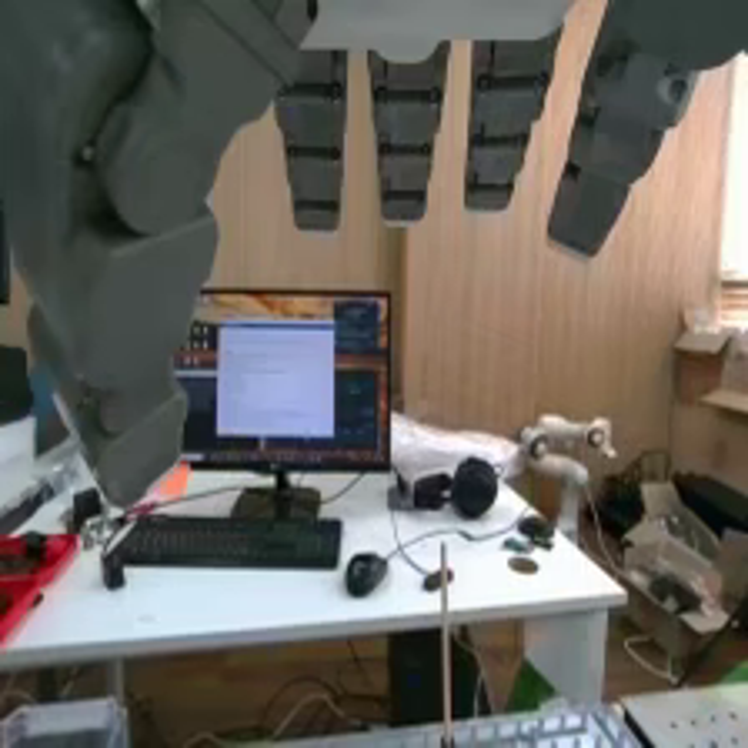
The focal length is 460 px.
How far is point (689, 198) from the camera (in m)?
2.883
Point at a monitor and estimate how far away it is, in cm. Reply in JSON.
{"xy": [278, 382], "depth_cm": 106.9}
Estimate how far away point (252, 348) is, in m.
1.070
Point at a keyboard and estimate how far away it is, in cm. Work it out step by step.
Location: (158, 539)
Opposite edges: (125, 540), (339, 545)
Span in the image = sqrt((339 - 125)**2 + (545 - 540)**2) = 214 px
Actual span ~ 42.4 cm
Depth = focal length * actual span / span in the image = 460 * 42.4 / 214 = 91.1 cm
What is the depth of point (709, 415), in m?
2.737
